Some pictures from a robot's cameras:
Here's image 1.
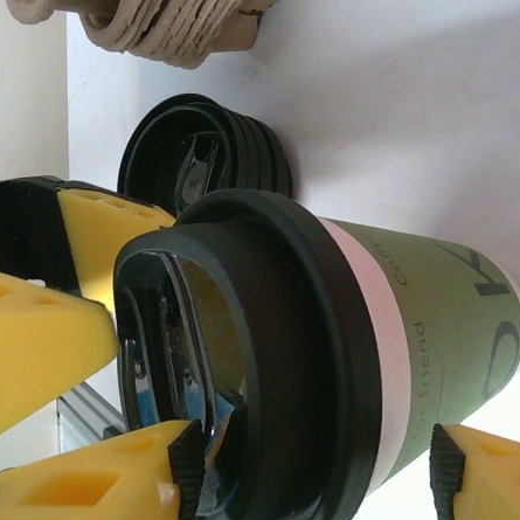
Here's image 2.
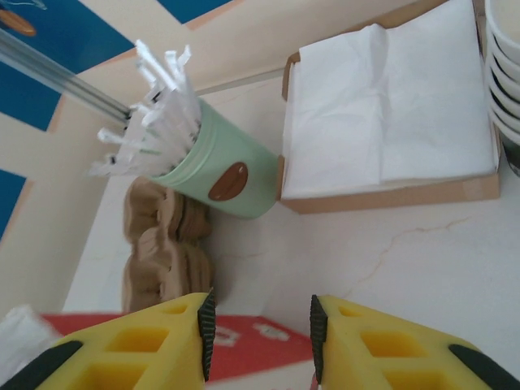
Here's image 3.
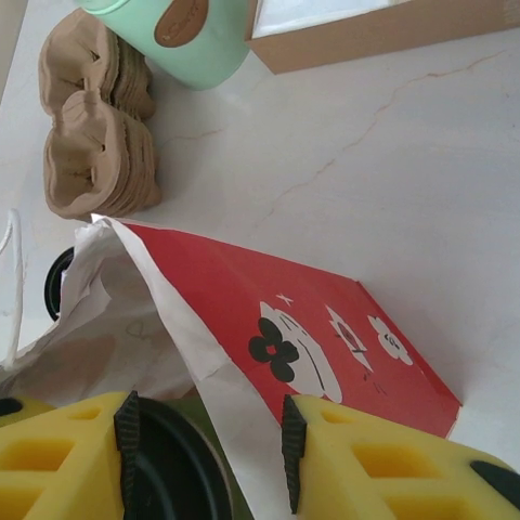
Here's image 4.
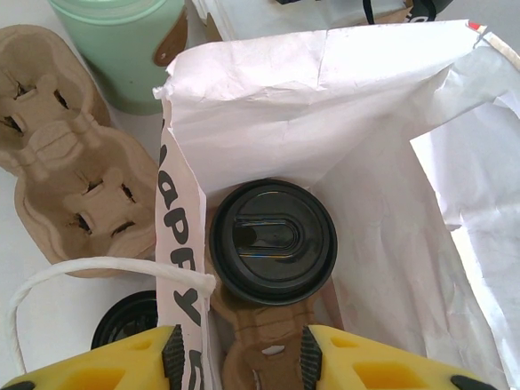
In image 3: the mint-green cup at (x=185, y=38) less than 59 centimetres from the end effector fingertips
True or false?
true
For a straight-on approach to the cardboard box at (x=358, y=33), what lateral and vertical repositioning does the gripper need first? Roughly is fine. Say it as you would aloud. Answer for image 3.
eleven centimetres to the right, eight centimetres up
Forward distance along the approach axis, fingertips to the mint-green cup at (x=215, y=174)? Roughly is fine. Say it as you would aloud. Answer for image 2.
twenty-five centimetres
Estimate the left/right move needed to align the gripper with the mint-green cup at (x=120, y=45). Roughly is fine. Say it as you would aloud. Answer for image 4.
nine centimetres to the left
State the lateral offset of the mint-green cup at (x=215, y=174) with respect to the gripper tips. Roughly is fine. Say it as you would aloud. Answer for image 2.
five centimetres to the left
